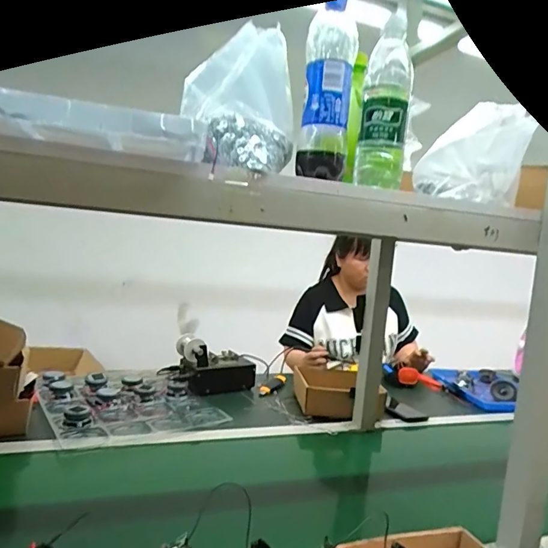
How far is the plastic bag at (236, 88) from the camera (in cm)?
52.5
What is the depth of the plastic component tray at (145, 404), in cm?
107.5
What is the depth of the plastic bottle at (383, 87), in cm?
60.7
